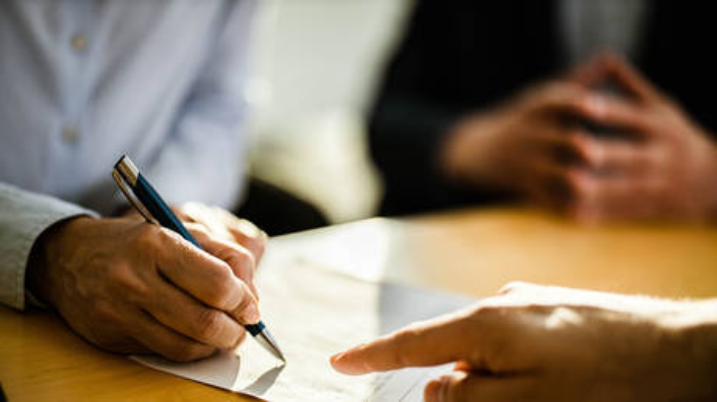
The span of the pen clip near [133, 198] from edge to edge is 0.4 cm.
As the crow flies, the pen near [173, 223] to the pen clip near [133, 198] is 2.3 cm.
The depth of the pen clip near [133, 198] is 46.4 cm.
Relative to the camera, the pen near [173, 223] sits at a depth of 46.7 cm.
